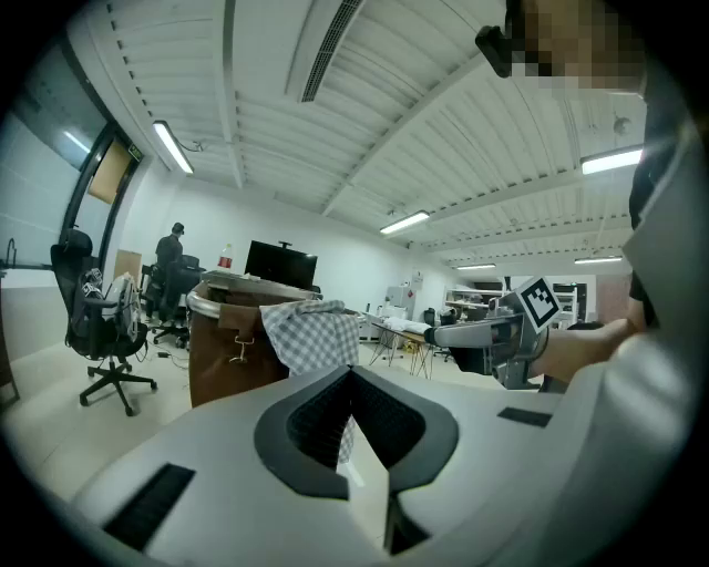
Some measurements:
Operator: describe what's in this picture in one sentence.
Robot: a fisheye view from a gripper shows a bright white room with office chairs, a black monitor, a checkered cloth hanging over a brown bin-like container, and a couple of people.
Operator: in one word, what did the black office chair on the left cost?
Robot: unknown
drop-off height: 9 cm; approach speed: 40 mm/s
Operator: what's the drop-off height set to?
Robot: the drop-off height is 9 cm.
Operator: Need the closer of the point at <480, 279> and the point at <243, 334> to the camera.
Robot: The point at <243, 334>.
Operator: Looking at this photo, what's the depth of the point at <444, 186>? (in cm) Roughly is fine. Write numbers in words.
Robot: Two hundred twenty-two centimetres.
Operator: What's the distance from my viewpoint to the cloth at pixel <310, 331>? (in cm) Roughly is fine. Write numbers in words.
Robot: Twenty-nine centimetres.
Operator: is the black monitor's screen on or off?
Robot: it looks off
